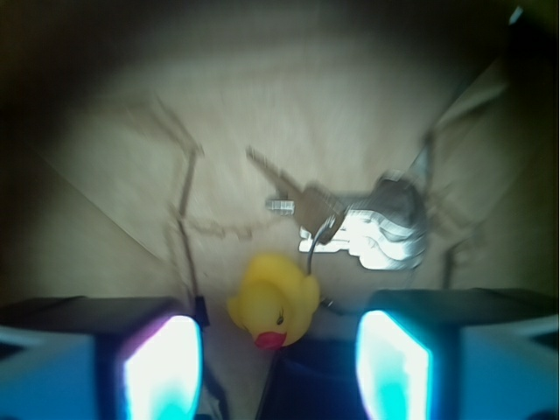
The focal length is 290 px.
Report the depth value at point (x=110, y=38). 11.4 centimetres
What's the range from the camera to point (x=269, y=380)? 11.8 centimetres
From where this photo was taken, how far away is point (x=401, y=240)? 11.8 centimetres
